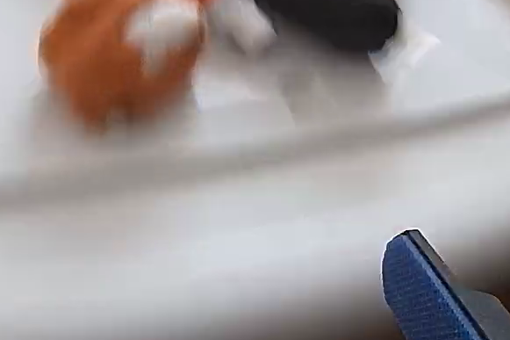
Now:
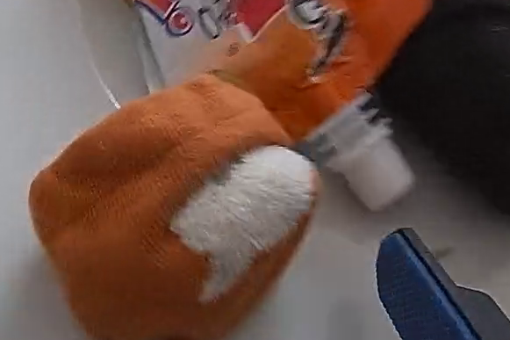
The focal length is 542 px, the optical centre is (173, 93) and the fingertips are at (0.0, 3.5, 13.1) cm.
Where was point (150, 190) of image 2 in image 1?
[106, 17]
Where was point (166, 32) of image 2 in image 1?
out of view
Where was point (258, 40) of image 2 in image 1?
out of view
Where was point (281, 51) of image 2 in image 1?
out of view
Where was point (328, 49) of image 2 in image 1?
out of view
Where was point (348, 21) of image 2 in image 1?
out of view
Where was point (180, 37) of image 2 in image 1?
out of view
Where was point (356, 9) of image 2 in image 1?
out of view
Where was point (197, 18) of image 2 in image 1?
out of view
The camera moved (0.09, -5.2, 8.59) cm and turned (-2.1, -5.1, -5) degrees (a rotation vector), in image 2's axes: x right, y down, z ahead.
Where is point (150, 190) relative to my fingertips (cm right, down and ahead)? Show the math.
Match in image 1: (106, 17)
Lens distortion: small
Corrected for the turn = (106, 17) rotated by (2.1, 5.1, 5) degrees = (162, -6)
Shift in y = -6 - 190 = -196 px
Pixels from centre = -6 - 93 = -99 px
Depth = (focal length · move down - pixels from centre · move ahead) / shift = (542 · (-5.2) - (-99) · 8.59) / (-196) = (-2818.4 - (-850.41)) / (-196) = -1967.99 / (-196) = 10.0 cm
Right of the camera = (x - centre x) · depth / focal length = (150 - 173) · 10.0 / 542 = -0.4 cm
Down from the camera = (y - centre y) · depth / focal length = (190 - 93) · 10.0 / 542 = 1.8 cm
Offset = (right, down, depth) - fingertips = (-0.4, 1.8, 10.0) - (0.0, 3.5, 13.1) = (-0.4, -1.7, -3.1) cm
Would the fingertips close on that exact spot? no
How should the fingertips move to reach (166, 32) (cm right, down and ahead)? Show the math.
Match in image 1: out of view, so can't triangulate
Depth ≈ 15.8 cm
Right of the camera = (x - centre x) · depth / focal length = (166 - 173) · 15.8 / 542 = -0.2 cm
Down from the camera = (y - centre y) · depth / focal length = (32 - 93) · 15.8 / 542 = -1.8 cm
Offset = (right, down, depth) - fingertips = (-0.2, -1.8, 15.8) - (0.0, 3.5, 13.1) = (-0.2, -5.3, 2.7) cm
Would the fingertips close on that exact spot? no
